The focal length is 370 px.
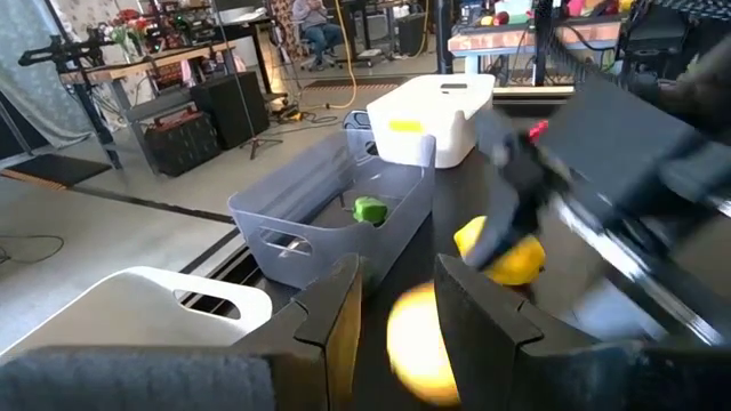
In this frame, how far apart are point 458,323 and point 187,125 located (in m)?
3.352

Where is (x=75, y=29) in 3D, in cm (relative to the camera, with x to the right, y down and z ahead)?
(-265.7, -163.7, 333.2)

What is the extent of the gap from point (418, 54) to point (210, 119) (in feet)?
10.115

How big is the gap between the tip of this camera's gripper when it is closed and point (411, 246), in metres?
0.257

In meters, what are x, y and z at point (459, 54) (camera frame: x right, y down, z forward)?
(0.405, -0.683, 1.627)

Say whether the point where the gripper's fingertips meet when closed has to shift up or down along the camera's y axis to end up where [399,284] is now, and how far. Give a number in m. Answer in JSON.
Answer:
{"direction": "down", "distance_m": 0.046}

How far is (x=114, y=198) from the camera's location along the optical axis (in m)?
2.775

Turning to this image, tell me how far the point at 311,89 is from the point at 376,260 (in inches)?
176.26

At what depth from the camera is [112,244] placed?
2.160 m

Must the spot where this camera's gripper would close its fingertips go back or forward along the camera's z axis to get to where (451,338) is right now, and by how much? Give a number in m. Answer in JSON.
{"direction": "back", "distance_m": 0.021}

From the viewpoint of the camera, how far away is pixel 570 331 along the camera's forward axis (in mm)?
63

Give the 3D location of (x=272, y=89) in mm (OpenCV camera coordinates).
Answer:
(-1064, -1327, 4110)

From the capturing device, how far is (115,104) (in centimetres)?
317.5

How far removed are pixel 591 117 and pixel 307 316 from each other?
0.386 feet

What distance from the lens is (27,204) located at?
9.392 feet

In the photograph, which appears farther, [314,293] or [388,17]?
[388,17]

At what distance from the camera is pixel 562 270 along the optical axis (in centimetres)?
30.4

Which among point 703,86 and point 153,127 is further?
point 153,127

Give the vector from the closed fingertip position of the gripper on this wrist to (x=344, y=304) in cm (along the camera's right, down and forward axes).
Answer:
(-1.5, -0.1, -3.8)

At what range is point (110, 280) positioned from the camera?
0.789 feet

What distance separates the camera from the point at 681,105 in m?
0.150

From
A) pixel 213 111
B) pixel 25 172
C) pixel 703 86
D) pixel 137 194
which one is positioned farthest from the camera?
pixel 25 172

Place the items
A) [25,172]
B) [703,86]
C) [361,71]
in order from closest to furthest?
1. [703,86]
2. [25,172]
3. [361,71]

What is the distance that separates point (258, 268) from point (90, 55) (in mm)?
3640

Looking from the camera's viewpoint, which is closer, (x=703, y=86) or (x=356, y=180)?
(x=703, y=86)

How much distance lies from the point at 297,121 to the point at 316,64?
173.3 cm

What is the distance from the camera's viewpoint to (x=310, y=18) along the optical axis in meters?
4.815
